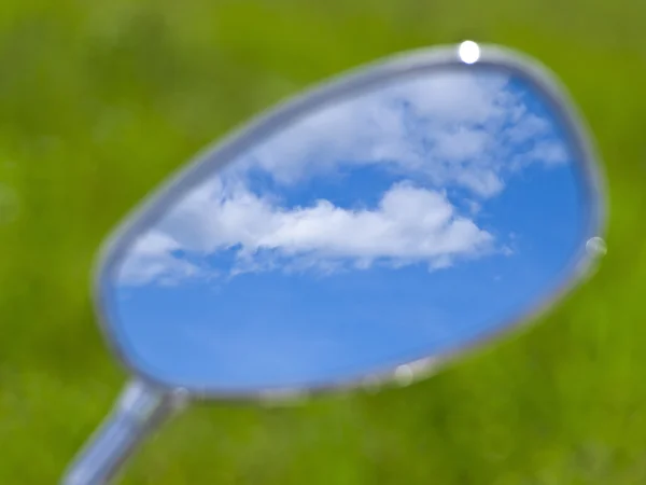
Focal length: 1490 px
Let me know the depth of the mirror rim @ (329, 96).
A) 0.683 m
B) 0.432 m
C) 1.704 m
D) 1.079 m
B) 0.432 m
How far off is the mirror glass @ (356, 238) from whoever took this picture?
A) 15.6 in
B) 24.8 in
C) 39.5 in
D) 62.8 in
A) 15.6 in
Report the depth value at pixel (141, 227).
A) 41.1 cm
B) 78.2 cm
A) 41.1 cm
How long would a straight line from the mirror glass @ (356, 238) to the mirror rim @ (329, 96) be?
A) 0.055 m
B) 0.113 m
A) 0.055 m
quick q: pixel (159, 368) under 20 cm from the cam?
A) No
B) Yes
A) No
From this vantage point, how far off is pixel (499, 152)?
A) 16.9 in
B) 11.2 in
A) 16.9 in
